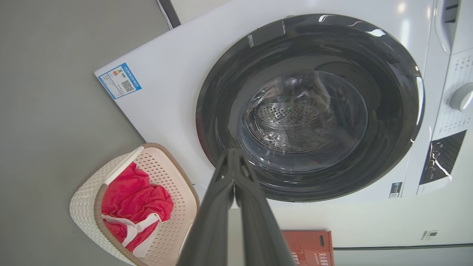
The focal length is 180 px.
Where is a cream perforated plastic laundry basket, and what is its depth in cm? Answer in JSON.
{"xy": [155, 161], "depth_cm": 49.3}
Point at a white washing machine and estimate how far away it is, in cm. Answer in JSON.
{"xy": [316, 83], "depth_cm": 40.4}
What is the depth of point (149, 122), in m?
0.513
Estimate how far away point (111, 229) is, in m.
0.367
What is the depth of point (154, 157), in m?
0.485
